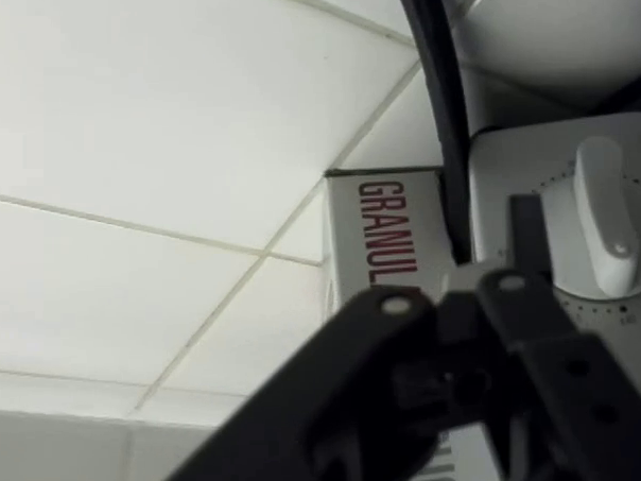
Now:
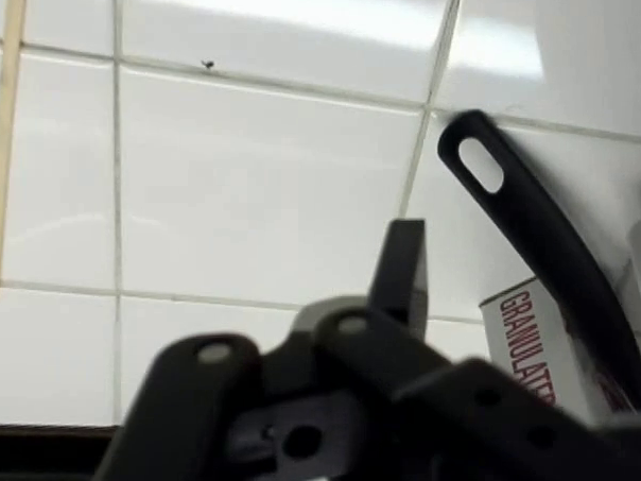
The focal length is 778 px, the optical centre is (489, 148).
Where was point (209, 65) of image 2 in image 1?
out of view
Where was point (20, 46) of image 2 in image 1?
out of view
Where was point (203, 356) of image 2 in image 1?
on the gripper
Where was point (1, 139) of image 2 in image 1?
out of view
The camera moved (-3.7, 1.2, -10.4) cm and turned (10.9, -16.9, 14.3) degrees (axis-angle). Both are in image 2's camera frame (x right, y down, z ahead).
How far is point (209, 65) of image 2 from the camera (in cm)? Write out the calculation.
Same point in image 1: out of view, so can't triangulate
Depth ≈ 28.8 cm
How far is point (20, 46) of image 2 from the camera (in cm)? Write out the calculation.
Same point in image 1: out of view, so can't triangulate
Depth ≈ 27.5 cm
